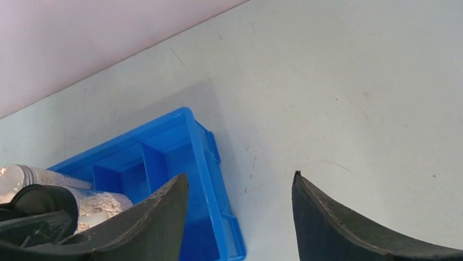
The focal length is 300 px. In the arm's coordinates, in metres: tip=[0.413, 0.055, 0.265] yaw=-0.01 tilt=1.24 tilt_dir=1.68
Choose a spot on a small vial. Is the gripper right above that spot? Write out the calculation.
Small vial: at (16, 176)
Where the gripper would land: (305, 223)
Offset right in the picture ≈ -0.299 m
Offset up in the picture ≈ 0.048 m
Picture right, in the arm's axes = (cos(yaw), sin(yaw)) = (cos(-0.01), sin(-0.01)) = (1.000, -0.010)
Picture up, in the arm's axes = (-sin(yaw), cos(yaw)) = (0.010, 1.000)
Move = offset right * picture right + offset up * picture up = -0.299 * (1.000, -0.010) + 0.048 * (0.010, 1.000) = (-0.299, 0.051) m
Goal = tip + move = (0.413, 0.055) + (-0.299, 0.051) = (0.114, 0.106) m
Distance to move = sqrt((-0.299)^2 + 0.051^2) = 0.303 m
Lined up (within 0.02 m)? 0.303 >= 0.02, so no
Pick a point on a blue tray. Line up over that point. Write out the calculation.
Blue tray: at (167, 148)
Where the gripper would land: (305, 223)
Offset right in the picture ≈ -0.194 m
Offset up in the picture ≈ 0.113 m
Picture right, in the arm's axes = (cos(yaw), sin(yaw)) = (cos(-0.01), sin(-0.01)) = (1.000, -0.010)
Picture up, in the arm's axes = (-sin(yaw), cos(yaw)) = (0.010, 1.000)
Move = offset right * picture right + offset up * picture up = -0.194 * (1.000, -0.010) + 0.113 * (0.010, 1.000) = (-0.193, 0.115) m
Goal = tip + move = (0.413, 0.055) + (-0.193, 0.115) = (0.220, 0.170) m
Distance to move = sqrt((-0.193)^2 + 0.115^2) = 0.225 m
Lined up before moving (within 0.02 m)? 0.225 >= 0.02, so no
